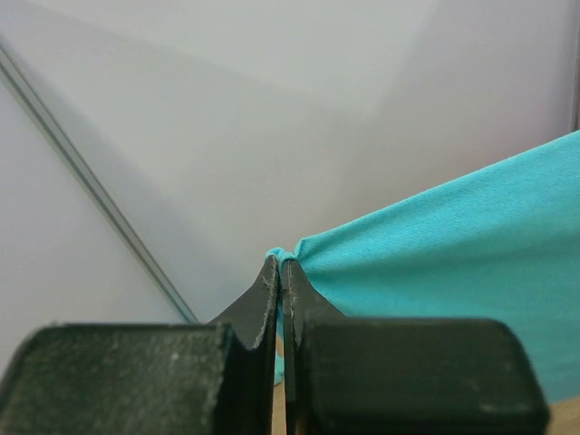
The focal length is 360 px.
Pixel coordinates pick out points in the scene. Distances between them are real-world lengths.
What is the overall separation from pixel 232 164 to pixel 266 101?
161 mm

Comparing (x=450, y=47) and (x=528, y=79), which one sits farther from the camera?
(x=528, y=79)

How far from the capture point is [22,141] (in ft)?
2.025

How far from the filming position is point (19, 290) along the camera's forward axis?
1.726 feet

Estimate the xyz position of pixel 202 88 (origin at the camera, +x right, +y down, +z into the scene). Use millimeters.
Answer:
(-183, -271, 734)

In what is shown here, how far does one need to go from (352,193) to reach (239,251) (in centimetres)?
33.2

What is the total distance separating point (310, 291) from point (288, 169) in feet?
2.518

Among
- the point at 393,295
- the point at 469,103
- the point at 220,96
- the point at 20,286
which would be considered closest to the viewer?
the point at 393,295

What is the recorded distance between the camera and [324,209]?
93.1cm

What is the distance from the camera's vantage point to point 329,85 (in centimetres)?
78.7

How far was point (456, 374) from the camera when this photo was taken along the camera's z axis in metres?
0.031

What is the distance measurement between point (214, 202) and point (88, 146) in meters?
0.290

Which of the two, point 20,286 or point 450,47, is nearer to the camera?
point 20,286

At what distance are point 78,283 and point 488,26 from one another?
1.002m

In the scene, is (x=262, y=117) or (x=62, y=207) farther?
(x=262, y=117)

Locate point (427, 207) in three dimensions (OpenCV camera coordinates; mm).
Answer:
(63, -5, 164)

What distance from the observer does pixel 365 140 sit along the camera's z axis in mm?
867

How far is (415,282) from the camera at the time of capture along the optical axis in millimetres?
174

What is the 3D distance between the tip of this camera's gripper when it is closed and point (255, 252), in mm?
806

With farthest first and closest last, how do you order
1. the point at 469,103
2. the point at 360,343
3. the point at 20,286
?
the point at 469,103 → the point at 20,286 → the point at 360,343

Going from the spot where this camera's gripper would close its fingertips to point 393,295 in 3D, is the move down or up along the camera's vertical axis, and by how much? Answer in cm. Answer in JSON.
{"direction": "down", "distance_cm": 2.0}

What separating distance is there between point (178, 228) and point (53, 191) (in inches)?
11.26

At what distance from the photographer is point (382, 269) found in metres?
0.166

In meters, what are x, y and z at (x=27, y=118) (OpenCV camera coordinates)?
(-0.489, -0.188, 0.653)

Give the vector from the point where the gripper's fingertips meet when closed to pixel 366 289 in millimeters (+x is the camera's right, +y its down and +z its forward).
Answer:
(40, 16, 22)

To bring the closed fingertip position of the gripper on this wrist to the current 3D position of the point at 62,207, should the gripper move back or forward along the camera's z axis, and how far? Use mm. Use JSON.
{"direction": "forward", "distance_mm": 500}

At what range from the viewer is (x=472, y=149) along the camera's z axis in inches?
37.16
